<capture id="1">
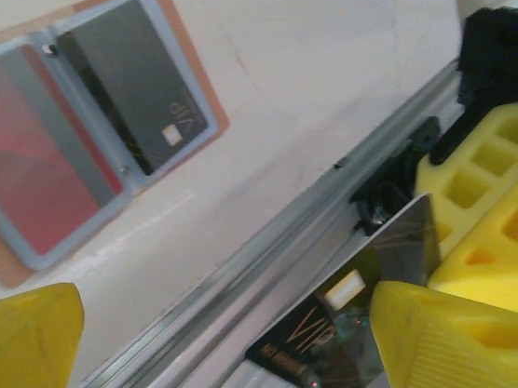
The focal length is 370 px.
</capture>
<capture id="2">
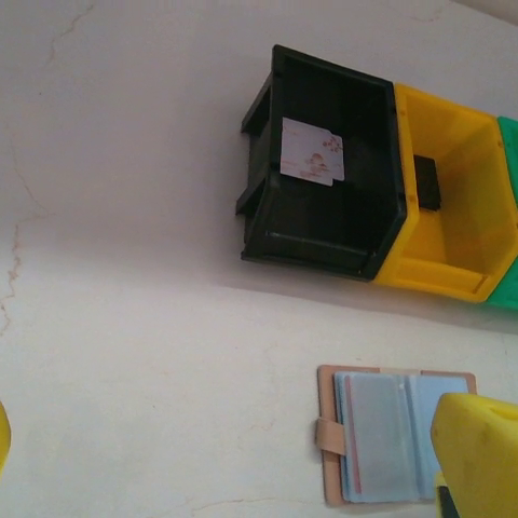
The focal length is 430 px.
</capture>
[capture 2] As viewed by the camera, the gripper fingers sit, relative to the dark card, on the left.
